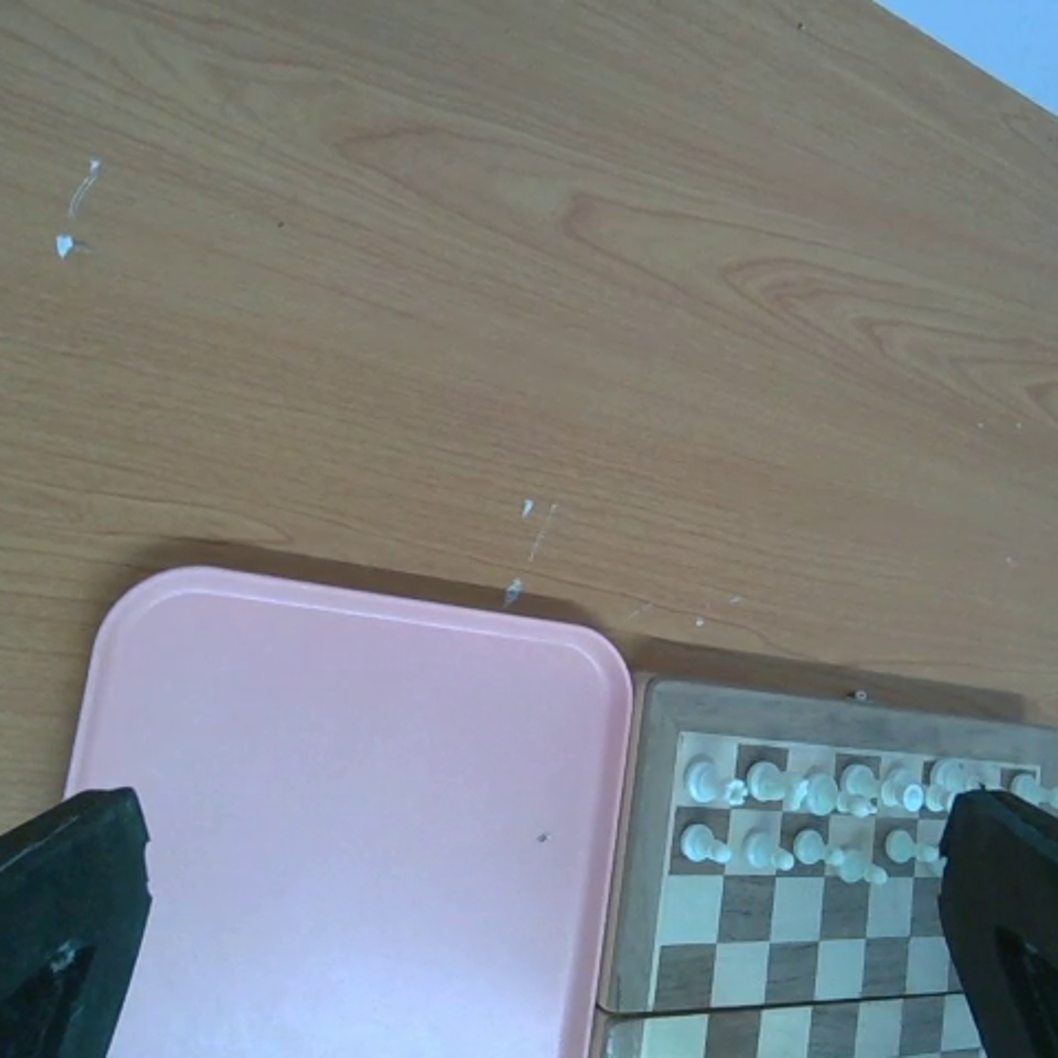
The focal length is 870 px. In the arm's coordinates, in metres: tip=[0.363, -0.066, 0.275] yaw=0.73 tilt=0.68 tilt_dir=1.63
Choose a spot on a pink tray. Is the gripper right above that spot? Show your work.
Pink tray: at (373, 776)
Spot straight below the gripper: (239, 676)
Error right in the image ≈ 0.052 m
Error up in the image ≈ -0.042 m
Image right, in the arm's axes = (cos(yaw), sin(yaw)) = (cos(0.73), sin(0.73)) = (0.745, 0.667)
Image up, in the arm's axes = (-sin(yaw), cos(yaw)) = (-0.667, 0.745)
Move = error right × image right + error up × image up = 0.052 × (0.745, 0.667) + (-0.042) × (-0.667, 0.745) = (0.067, 0.003) m
Target = tip + move = (0.363, -0.066) + (0.067, 0.003) = (0.430, -0.063) m
Length of the move = √(0.067² + 0.003²) = 0.067 m
Lined up (within 0.02 m)? 0.067 ≥ 0.02, so no
